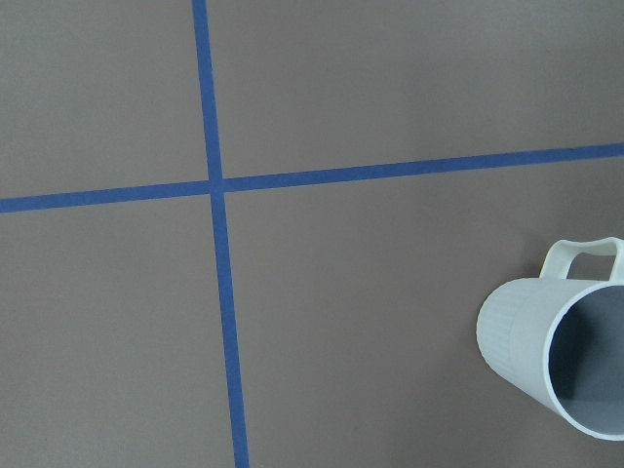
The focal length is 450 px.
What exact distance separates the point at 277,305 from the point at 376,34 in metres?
0.212

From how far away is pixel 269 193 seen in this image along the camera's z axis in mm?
327

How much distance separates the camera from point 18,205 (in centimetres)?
31.7

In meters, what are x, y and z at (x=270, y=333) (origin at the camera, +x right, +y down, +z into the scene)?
(-0.030, 0.069, 0.323)

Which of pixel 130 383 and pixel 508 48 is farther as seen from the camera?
pixel 508 48

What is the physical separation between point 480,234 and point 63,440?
12.93 inches

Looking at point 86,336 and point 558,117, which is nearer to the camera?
point 86,336

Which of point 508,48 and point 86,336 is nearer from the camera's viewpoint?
point 86,336

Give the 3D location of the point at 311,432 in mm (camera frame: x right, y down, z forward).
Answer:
(-1, 139, 321)

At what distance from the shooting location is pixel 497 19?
34.0 centimetres

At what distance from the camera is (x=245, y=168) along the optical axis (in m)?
0.326

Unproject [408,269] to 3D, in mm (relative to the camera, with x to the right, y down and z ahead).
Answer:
(69, 24, 329)

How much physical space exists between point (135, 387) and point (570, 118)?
14.70 inches

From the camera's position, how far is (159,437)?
0.316m

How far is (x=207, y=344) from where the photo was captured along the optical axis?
1.050 feet

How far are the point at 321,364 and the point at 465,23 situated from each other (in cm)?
27.3

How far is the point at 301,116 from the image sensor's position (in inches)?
12.99

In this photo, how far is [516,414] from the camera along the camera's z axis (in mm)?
329

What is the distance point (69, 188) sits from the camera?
12.58 inches

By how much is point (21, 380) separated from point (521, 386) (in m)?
0.331

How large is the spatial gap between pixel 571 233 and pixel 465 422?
6.28 inches
